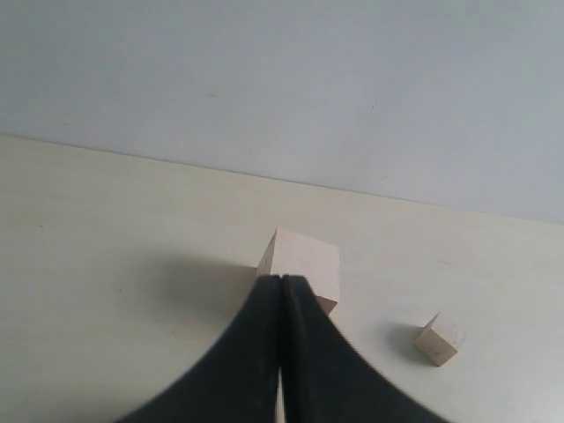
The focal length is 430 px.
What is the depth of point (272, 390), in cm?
7.1
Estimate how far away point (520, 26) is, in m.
0.576
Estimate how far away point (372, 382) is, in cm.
6.9
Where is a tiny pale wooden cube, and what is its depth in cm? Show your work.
Pixel: (439, 341)
Edges: (425, 355), (455, 325)
Size in pixels = sqrt((455 - 425)^2 + (355 - 325)^2) = 42 px
Actual size: about 5.3 cm
Depth = focal length * actual size / size in pixels = 430 * 5.3 / 42 = 54.3 cm
